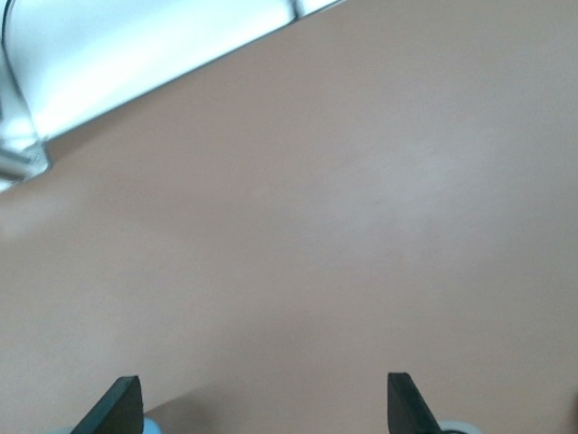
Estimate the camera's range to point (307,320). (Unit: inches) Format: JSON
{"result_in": 21.7}
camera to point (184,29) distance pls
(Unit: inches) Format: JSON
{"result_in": 23.3}
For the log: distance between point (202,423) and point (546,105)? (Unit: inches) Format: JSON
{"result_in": 24.5}
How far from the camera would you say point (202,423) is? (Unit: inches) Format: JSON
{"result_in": 21.6}
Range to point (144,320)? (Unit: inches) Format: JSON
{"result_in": 22.3}
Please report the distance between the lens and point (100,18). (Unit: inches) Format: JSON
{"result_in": 23.7}
